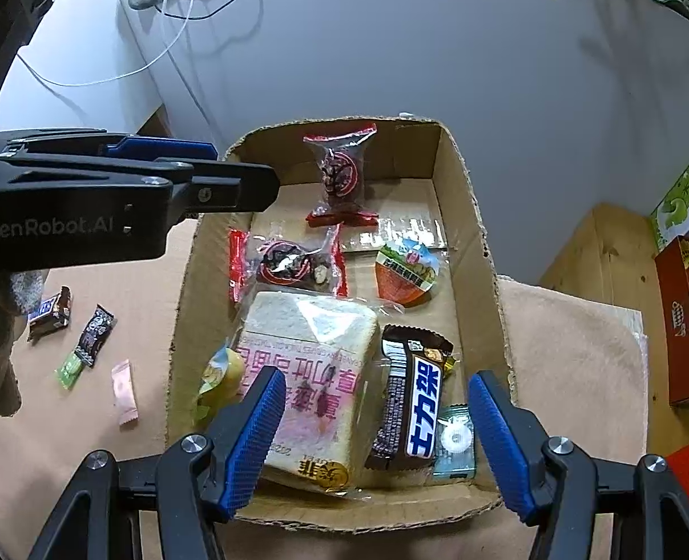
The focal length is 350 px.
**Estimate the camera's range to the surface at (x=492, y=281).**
Estimated at 174 millimeters.

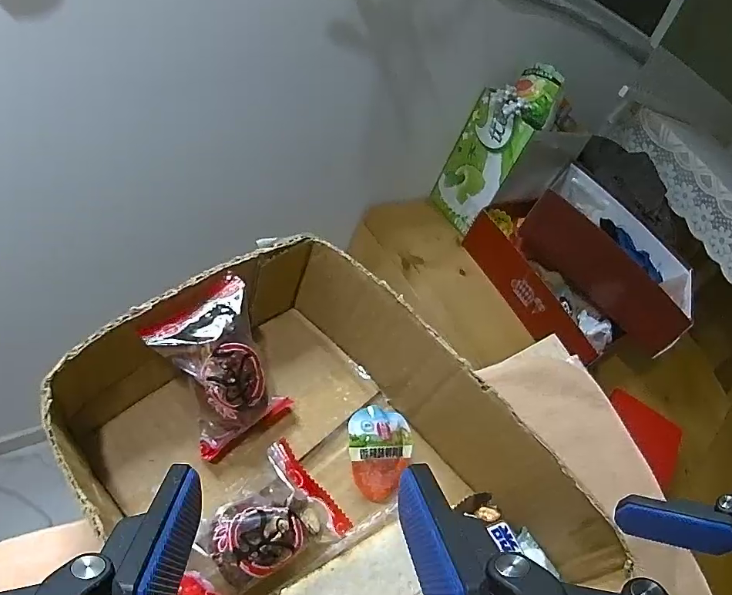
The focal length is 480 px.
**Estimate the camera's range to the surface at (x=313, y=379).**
Estimated at 260 millimeters.

